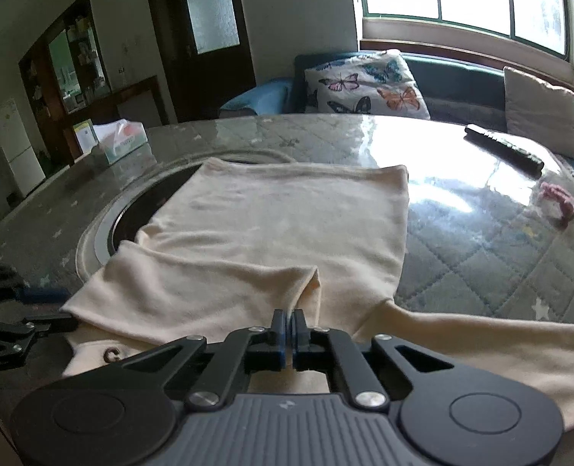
Query: At what distance from the camera does the cream garment located at (287, 228) appear? Report lengths in mm.
Result: 273 mm.
Query: Kindly provide the distance between the desk located at (478, 258) and the spot at pixel (267, 313). Report lengths in mm.
Result: 191 mm.
Query: The desk located at (478, 258) vs the spot at pixel (491, 135), which is nearer the lens?
Result: The desk located at (478, 258).
Query: Depth to the tissue box located at (121, 142), please. Report lengths in mm.
Result: 549 mm.
Query: Which of these is closer to the viewer: the spot at pixel (103, 304) or the remote located at (504, 152)?
Result: The spot at pixel (103, 304).
Query: How much distance separates the camera from the spot at pixel (265, 79)? Report lengths in mm.
Result: 1893 mm.
Query: Is the spot at pixel (267, 313) farther from the camera than the spot at pixel (268, 201), or is it the other way around?
Result: The spot at pixel (268, 201).
Query: Relative to the camera, is the spot at pixel (264, 222) nearer than the spot at pixel (156, 159)?
Result: Yes.
